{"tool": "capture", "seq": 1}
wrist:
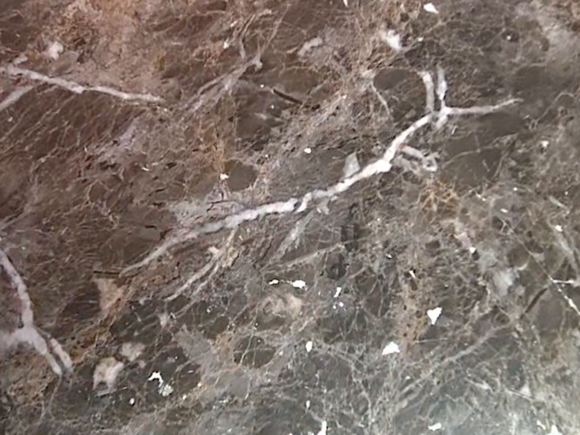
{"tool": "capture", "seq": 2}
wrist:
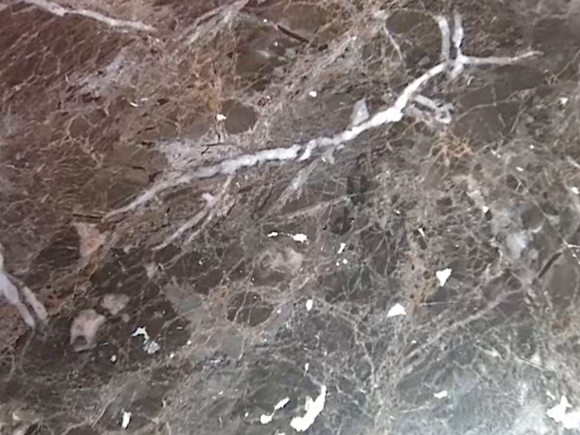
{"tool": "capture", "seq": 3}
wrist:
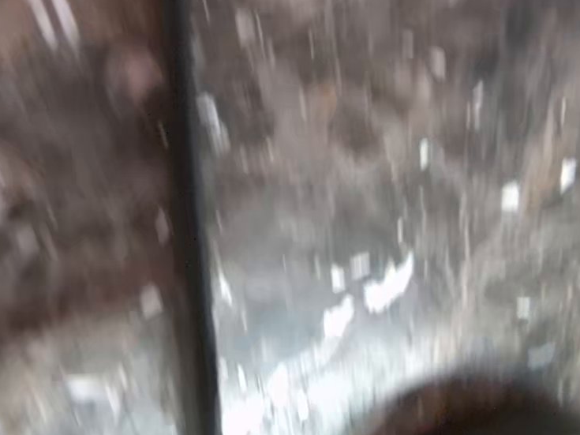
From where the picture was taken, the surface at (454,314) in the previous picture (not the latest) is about 25.0 centimetres away.
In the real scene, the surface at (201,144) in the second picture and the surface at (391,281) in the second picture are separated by 10.7 centimetres, point to point.
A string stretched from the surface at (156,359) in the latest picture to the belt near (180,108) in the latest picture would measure 6.9 centimetres.
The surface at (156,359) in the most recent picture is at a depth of 15.5 centimetres.
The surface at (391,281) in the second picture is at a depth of 24.9 centimetres.
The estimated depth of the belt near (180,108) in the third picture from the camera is 15.3 centimetres.
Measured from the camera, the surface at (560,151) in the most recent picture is 20.7 centimetres away.
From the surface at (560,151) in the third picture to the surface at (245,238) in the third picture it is 12.9 centimetres.
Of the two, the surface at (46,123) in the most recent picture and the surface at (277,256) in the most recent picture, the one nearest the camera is the surface at (46,123) in the most recent picture.
